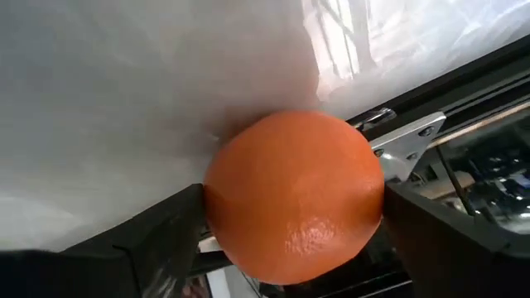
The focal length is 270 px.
Closer to the TCP: the metal rail at pixel 407,145 or the orange at pixel 295,194?
Answer:
the orange
